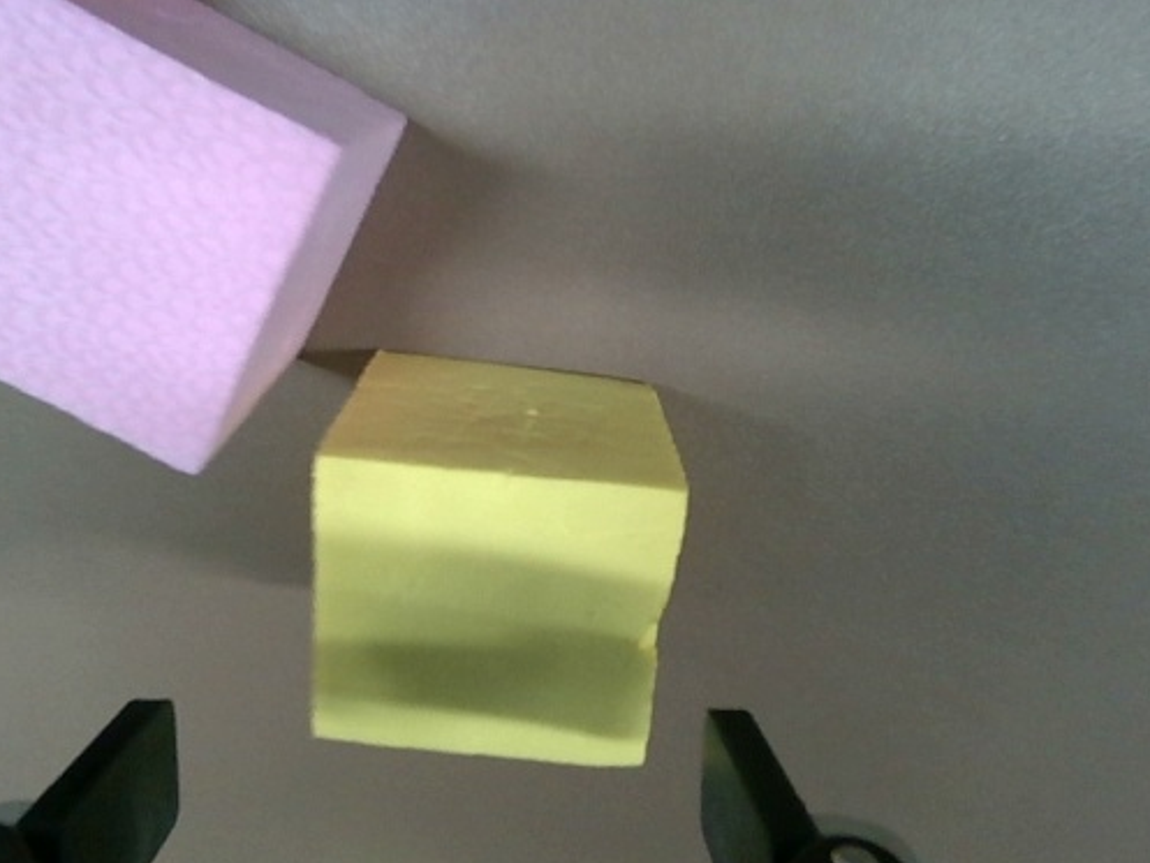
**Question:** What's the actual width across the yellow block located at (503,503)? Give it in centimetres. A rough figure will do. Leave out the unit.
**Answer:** 6

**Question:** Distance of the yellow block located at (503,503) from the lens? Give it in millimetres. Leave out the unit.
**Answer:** 149

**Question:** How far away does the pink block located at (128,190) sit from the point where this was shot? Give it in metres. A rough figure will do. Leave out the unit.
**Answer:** 0.13

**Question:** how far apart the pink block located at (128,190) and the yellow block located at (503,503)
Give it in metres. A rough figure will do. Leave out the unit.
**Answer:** 0.08

